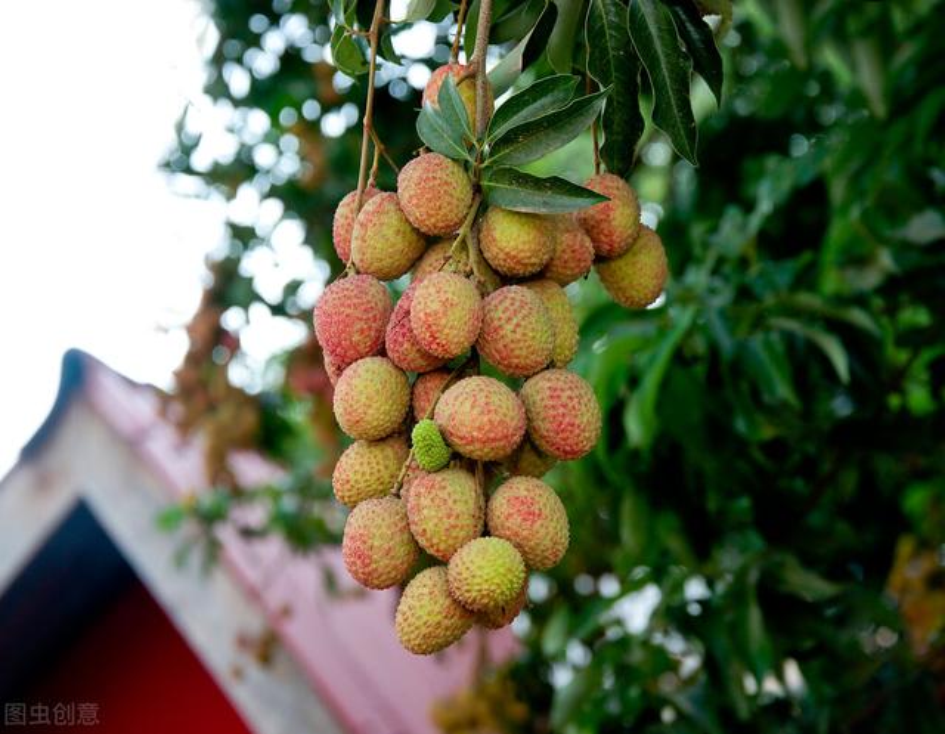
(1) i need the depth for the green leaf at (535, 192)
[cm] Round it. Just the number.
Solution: 65
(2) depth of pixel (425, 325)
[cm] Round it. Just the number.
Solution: 63
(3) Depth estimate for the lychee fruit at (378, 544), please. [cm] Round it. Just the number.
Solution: 64
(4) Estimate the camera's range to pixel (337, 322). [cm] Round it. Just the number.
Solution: 66
